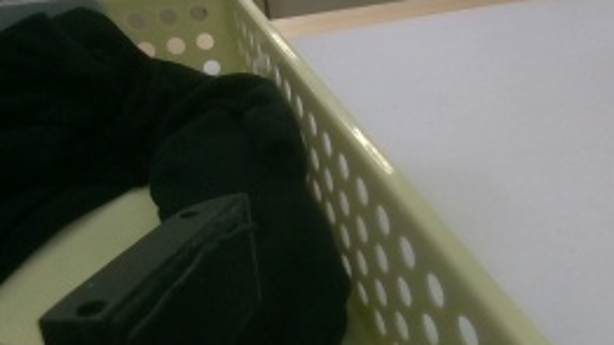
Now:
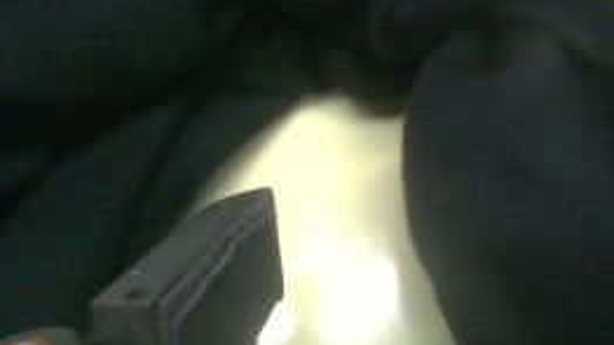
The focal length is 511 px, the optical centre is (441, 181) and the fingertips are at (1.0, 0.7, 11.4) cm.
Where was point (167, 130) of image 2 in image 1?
[32, 203]
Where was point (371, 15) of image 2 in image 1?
[160, 133]
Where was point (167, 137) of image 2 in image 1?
[27, 209]
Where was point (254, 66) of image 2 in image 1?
[95, 170]
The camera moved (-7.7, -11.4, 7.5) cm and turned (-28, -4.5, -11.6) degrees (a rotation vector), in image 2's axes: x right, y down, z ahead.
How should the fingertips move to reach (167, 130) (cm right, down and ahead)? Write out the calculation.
Match in image 1: (32, 203)
Lens distortion: small
With the camera's turn undone = (32, 203) rotated by (28, 4.5, 11.6) degrees = (72, -146)
Parallax in y = -146 - 130 = -276 px
Pixels from centre = -146 - 181 = -327 px
Depth = (focal length * move down - pixels from centre * move ahead) / parallax = (511 * (-11.4) - (-327) * 7.5) / (-276) = (-5825.4 - (-2452.5)) / (-276) = -3372.9 / (-276) = 12.2 cm
Right of the camera = (x - centre x) * depth / focal length = (167 - 441) * 12.2 / 511 = -6.5 cm
Down from the camera = (y - centre y) * depth / focal length = (130 - 181) * 12.2 / 511 = -1.2 cm
From the fingertips = (right, down, depth) - fingertips = (-6.5, -1.2, 12.2) - (1.0, 0.7, 11.4) = (-7.5, -1.9, 0.8) cm
Between the fingers? no
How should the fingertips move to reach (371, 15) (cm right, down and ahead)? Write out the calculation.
Match in image 1: (160, 133)
Lens distortion: small
With the camera's turn undone = (160, 133) rotated by (28, 4.5, 11.6) degrees = (202, -213)
Parallax in y = -213 - 15 = -228 px
Pixels from centre = -213 - 181 = -394 px
Depth = (focal length * move down - pixels from centre * move ahead) / parallax = (511 * (-11.4) - (-394) * 7.5) / (-228) = (-5825.4 - (-2955)) / (-228) = -2870.4 / (-228) = 12.6 cm
Right of the camera = (x - centre x) * depth / focal length = (371 - 441) * 12.6 / 511 = -1.7 cm
Down from the camera = (y - centre y) * depth / focal length = (15 - 181) * 12.6 / 511 = -4.1 cm
From the fingertips = (right, down, depth) - fingertips = (-1.7, -4.1, 12.6) - (1.0, 0.7, 11.4) = (-2.7, -4.8, 1.2) cm
Between the fingers? no
